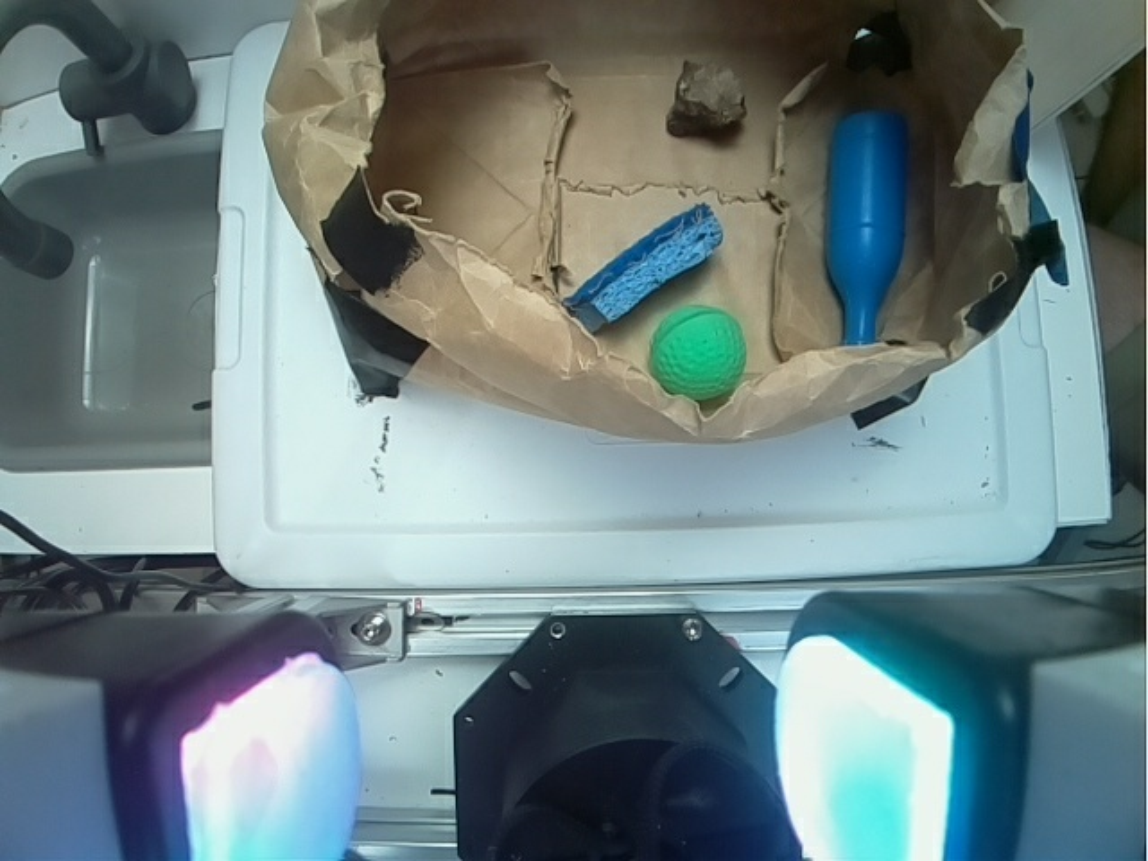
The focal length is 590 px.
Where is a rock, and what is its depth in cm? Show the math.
Pixel: (707, 94)
Opposite edges: (705, 63), (705, 133)
Size in pixels = 133 − 63 = 70 px
Actual size ≈ 3.0 cm
Depth = focal length × actual size ÷ size in pixels = 590 × 3.0 ÷ 70 = 25.3 cm
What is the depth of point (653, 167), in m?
0.28
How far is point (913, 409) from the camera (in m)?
0.27
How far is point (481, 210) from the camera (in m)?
0.28
